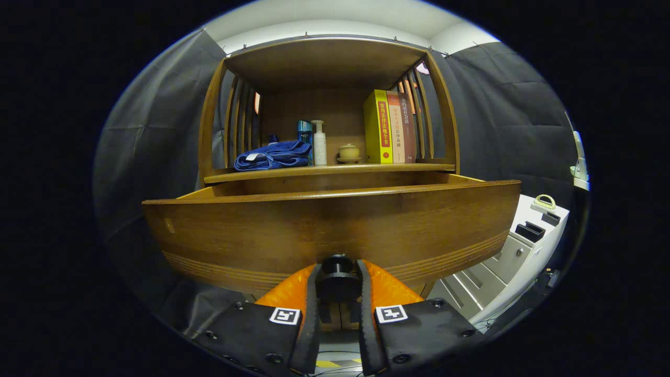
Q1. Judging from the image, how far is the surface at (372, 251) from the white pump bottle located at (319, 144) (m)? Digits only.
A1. 0.532

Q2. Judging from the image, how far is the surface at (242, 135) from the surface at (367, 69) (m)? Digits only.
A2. 0.500

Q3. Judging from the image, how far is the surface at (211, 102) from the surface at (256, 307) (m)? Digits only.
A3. 0.461

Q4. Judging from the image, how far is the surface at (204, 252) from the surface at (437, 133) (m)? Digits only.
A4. 1.375

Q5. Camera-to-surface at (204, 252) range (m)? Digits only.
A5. 0.144

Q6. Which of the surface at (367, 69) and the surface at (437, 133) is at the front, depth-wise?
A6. surface at (367, 69)

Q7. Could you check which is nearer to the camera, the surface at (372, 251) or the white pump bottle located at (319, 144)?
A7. surface at (372, 251)

